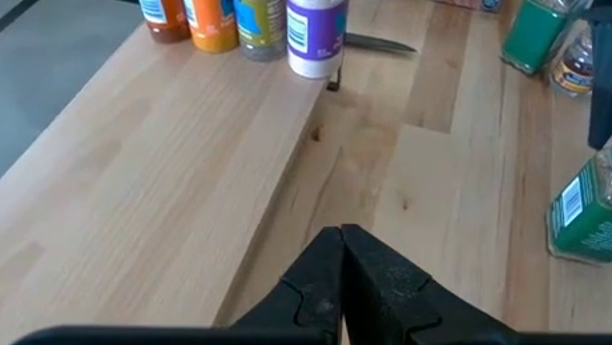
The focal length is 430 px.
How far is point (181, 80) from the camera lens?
0.370m

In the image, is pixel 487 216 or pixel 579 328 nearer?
pixel 579 328

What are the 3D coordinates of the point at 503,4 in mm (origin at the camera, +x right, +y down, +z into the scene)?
(232, -197, 508)

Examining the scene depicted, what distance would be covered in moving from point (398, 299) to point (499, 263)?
0.938 ft

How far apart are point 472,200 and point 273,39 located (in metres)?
0.212

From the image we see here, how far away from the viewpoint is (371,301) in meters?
0.075

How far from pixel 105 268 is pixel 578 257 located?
323 millimetres

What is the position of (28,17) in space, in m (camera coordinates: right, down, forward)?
(-1.185, -0.659, 1.792)

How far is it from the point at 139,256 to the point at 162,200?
0.043m

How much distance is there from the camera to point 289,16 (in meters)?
0.335

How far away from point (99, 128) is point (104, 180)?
0.176 feet

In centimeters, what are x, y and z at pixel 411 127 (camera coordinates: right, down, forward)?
(9.6, -4.1, 39.7)

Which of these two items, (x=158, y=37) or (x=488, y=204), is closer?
(x=488, y=204)

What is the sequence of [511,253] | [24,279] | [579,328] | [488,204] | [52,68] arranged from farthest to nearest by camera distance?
[52,68] → [488,204] → [511,253] → [579,328] → [24,279]

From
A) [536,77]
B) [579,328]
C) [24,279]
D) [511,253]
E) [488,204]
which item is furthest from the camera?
[536,77]

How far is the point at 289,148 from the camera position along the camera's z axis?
0.326 meters

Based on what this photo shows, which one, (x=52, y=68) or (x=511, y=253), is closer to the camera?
(x=511, y=253)

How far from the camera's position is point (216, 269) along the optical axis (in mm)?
269

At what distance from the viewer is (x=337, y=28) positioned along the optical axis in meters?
0.336

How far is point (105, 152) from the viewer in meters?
0.324

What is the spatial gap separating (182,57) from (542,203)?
330 millimetres

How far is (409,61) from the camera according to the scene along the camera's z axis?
449 mm

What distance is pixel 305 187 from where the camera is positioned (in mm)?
358
